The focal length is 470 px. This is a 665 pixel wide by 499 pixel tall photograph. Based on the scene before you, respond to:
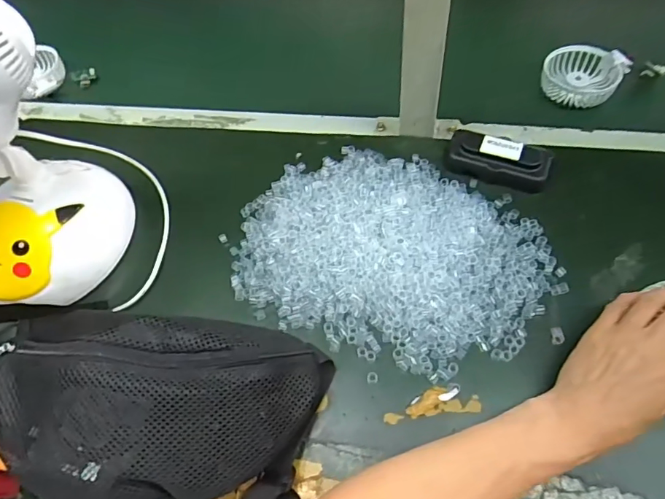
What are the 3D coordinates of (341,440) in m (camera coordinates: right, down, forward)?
(0.008, 0.160, 0.396)

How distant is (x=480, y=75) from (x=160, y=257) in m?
0.734

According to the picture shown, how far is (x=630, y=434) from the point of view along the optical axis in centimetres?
33.8

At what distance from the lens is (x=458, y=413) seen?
1.290 ft

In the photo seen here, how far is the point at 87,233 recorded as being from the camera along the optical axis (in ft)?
1.605

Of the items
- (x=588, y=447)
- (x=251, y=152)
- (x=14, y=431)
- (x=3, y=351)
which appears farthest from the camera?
(x=251, y=152)

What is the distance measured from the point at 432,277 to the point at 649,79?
1.466ft

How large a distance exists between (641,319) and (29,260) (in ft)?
1.738

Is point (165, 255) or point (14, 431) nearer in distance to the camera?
point (14, 431)

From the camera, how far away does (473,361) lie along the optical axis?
41.2cm

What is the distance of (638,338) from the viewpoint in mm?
348

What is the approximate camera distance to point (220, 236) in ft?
1.638

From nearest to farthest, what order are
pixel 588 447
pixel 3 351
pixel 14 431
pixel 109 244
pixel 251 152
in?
pixel 588 447, pixel 14 431, pixel 3 351, pixel 109 244, pixel 251 152

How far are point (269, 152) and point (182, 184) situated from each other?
10.7 cm

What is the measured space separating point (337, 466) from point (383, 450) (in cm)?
4.0

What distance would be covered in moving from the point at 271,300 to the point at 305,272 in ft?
0.139

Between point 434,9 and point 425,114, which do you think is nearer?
point 434,9

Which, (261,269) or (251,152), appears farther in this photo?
(251,152)

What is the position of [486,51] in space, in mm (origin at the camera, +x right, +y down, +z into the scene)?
(299, -384, 915)

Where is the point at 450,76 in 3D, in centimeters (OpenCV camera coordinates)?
(25.3, -37.3, 101.4)

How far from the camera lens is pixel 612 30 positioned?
66.8 centimetres

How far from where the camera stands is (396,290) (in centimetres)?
43.4

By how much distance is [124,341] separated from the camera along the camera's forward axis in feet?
1.205
